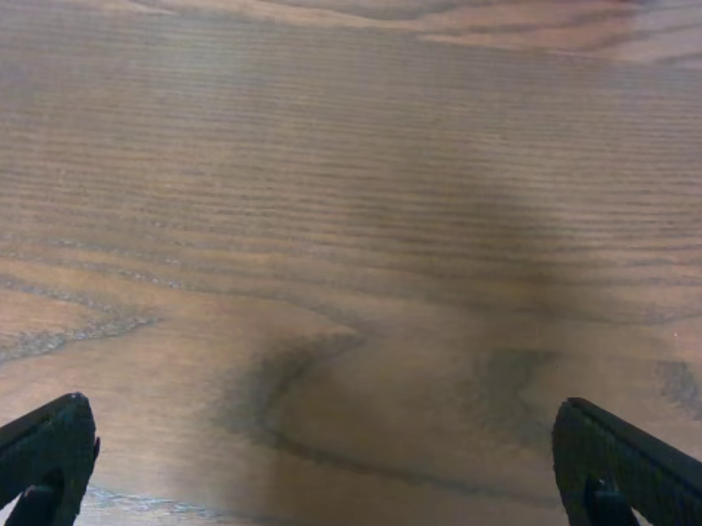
[request] please estimate depth for point (97, 159)
No need to be exact.
[reply] Point (97, 159) sits about 208 mm away.
[request] As seen in the photo, which lies farther from the camera: point (277, 313) or point (214, 460)?
[reply] Point (277, 313) is farther.
[request] distance camera point (685, 162)
No need to be exact.
[reply] Around 251 mm.
[request] Is point (209, 382) at a shallower depth than point (470, 214)?
[reply] yes
[request] Checking: how far is point (288, 398) from my camera right now? No need to be exact.
[reply] Roughly 175 mm.
[request] What distance separates point (288, 398) from point (209, 382)? No need to be exact.
[reply] My estimate is 30 mm.
